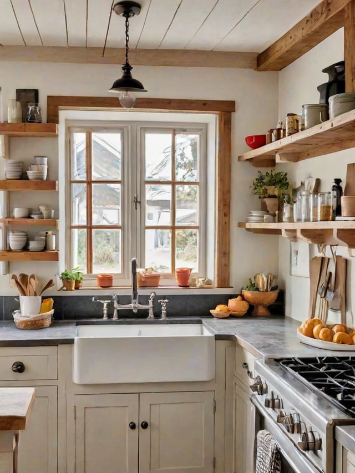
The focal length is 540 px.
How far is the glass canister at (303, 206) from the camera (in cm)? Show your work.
Edge pixels: (303, 190), (303, 222)
Real size across the view ≈ 16.0 cm
Size in the image = 222 − 190 = 32 px
Depth = focal length × real size ÷ size in the image = 540 × 16.0 ÷ 32 = 270.0 cm
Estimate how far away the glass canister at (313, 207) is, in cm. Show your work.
Edge pixels: (313, 193), (313, 221)
Real size across the view ≈ 13.7 cm
Size in the image = 221 − 193 = 28 px
Depth = focal length × real size ÷ size in the image = 540 × 13.7 ÷ 28 = 264.2 cm
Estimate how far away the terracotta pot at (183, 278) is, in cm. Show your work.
Edge pixels: (183, 267), (183, 287)
Real size across the view ≈ 13.7 cm
Size in the image = 287 − 267 = 20 px
Depth = focal length × real size ÷ size in the image = 540 × 13.7 ÷ 20 = 369.9 cm
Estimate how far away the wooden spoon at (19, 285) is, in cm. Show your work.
Edge pixels: (21, 273), (21, 295)
Real size across the view ≈ 13.9 cm
Size in the image = 295 − 273 = 22 px
Depth = focal length × real size ÷ size in the image = 540 × 13.9 ÷ 22 = 341.2 cm
